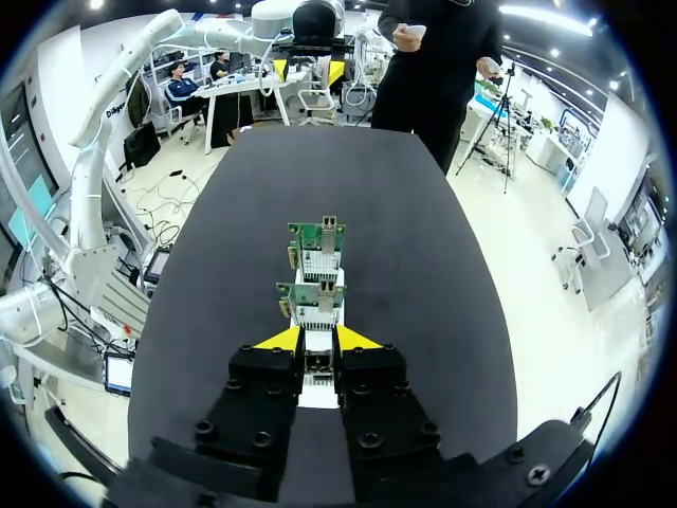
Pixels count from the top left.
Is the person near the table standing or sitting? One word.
Standing
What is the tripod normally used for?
A tripod is normally used to hold a camera or similar device steady.
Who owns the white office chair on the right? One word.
Unknown
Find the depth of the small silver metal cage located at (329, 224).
Maybe 23.8 cm.
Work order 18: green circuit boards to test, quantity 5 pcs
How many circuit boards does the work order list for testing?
The work order lists 5 pcs for testing.
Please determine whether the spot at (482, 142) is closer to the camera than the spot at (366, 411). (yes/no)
no
